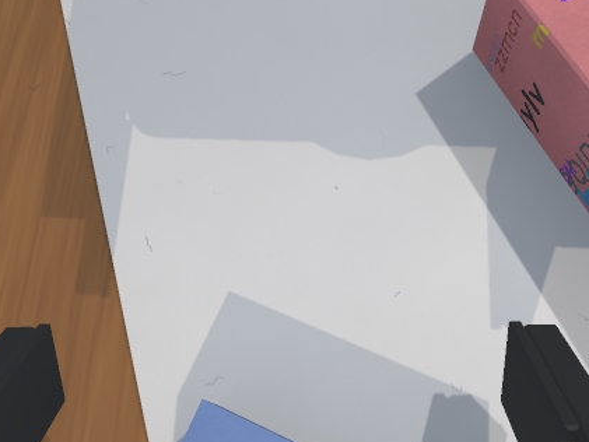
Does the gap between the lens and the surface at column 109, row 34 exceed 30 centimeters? nope
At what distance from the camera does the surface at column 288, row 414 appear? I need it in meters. about 0.137 meters
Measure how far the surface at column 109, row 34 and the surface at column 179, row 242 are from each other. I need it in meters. about 0.074 meters
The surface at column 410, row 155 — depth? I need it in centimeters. about 15.7 centimeters
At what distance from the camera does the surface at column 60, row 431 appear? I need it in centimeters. about 14.2 centimeters
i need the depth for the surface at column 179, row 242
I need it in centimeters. about 15.5 centimeters
